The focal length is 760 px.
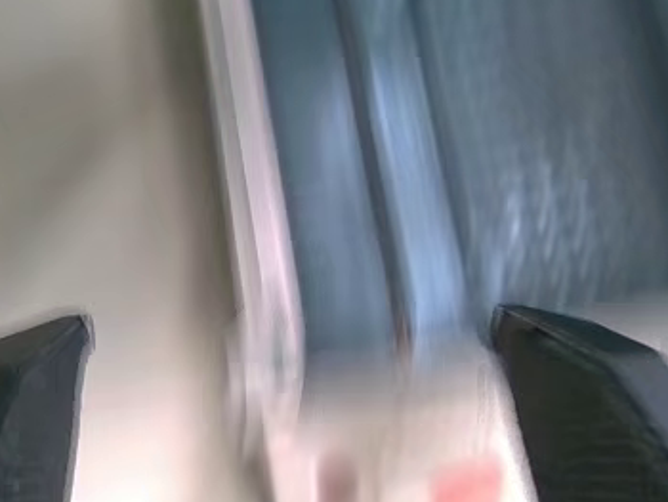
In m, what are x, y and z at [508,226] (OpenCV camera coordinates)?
(0.049, -0.007, 0.221)

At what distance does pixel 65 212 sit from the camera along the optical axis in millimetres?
215

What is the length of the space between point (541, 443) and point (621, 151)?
14.5 cm

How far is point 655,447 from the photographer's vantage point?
67mm

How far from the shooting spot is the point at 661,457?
67 millimetres

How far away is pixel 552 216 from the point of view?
0.219 meters

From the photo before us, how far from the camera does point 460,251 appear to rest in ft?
0.734

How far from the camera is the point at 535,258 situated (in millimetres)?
218

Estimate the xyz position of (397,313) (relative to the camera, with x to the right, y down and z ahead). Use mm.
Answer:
(18, 19, 225)

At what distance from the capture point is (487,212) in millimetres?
223

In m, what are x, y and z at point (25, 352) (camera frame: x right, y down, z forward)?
(-0.033, 0.011, 0.077)

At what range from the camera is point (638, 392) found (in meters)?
0.073

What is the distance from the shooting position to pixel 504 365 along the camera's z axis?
0.103 metres
